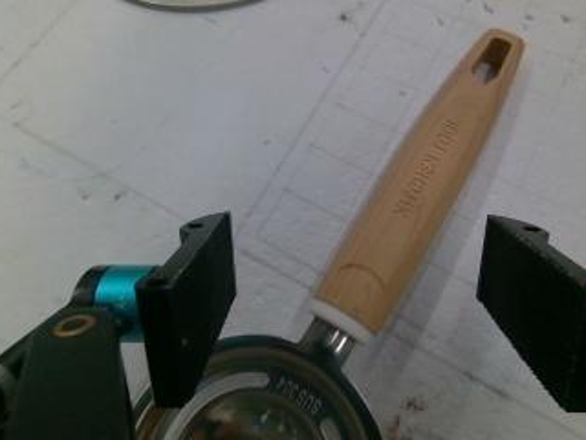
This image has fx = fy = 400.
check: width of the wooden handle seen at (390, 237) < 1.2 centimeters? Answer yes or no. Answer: No
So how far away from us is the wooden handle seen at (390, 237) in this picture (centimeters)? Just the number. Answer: 11.4
